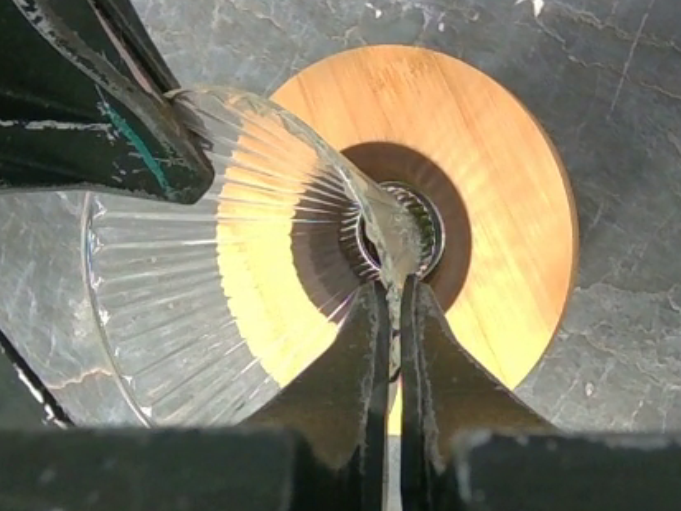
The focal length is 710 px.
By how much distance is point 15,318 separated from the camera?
0.44m

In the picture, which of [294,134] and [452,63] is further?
[452,63]

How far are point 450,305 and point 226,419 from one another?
0.234 feet

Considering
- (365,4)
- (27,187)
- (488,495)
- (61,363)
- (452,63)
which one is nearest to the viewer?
(488,495)

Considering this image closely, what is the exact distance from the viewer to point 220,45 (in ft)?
1.17

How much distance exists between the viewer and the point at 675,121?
0.26 meters

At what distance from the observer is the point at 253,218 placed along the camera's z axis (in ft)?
0.68

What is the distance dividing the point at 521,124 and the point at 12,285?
350 mm

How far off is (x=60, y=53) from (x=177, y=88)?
33 millimetres

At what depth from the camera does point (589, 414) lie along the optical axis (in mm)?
286

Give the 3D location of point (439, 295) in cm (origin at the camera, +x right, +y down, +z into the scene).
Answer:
(3.0, 1.2, 21.2)

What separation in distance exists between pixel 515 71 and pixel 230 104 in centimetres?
16.2

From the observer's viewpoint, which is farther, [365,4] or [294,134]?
[365,4]

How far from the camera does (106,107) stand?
0.15 metres

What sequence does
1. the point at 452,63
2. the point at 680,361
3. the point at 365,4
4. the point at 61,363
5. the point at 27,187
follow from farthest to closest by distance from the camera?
the point at 61,363 → the point at 365,4 → the point at 680,361 → the point at 452,63 → the point at 27,187

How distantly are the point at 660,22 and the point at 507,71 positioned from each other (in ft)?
0.21

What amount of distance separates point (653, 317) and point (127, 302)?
19.4 cm

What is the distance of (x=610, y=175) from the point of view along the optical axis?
0.27m

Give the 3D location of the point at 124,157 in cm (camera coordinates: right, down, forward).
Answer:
(-4.8, -2.2, 16.5)

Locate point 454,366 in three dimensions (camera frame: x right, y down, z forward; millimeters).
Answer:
(16, 15, 97)

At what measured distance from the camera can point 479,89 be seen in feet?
0.66

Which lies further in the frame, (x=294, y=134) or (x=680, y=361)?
(x=680, y=361)

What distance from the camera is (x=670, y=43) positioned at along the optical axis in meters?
0.26
